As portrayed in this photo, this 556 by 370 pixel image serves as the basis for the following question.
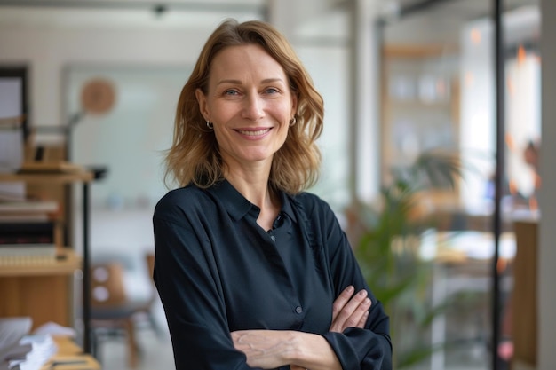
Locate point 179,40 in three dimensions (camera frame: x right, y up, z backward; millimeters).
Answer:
(-932, 1375, -8258)

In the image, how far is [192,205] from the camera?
5.49 feet

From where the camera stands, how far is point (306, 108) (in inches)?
73.0

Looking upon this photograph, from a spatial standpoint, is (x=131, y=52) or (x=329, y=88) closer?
(x=329, y=88)

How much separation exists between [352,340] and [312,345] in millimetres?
115

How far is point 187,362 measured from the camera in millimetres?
1604

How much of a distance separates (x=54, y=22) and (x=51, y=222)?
4911mm

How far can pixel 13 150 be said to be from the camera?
327 cm

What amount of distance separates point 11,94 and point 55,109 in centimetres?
481

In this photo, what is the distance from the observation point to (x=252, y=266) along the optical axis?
1698 mm

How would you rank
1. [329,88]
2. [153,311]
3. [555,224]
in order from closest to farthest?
[555,224] < [329,88] < [153,311]

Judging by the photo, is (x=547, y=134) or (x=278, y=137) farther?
(x=547, y=134)

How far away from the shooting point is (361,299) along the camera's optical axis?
1867 millimetres

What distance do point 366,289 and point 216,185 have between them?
439 millimetres

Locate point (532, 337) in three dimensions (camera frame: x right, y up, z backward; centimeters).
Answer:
(107, -64, -366)

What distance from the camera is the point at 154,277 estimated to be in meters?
1.70

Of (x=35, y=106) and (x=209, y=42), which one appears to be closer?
(x=209, y=42)

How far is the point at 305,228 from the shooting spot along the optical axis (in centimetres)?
185

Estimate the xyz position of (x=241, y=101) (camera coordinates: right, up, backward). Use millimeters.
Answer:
(-73, 164, -1711)

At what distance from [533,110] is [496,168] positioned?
328 mm

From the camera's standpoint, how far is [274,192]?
1883 mm

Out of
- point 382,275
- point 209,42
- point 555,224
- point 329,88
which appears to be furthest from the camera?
point 329,88

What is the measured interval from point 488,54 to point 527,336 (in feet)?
5.06
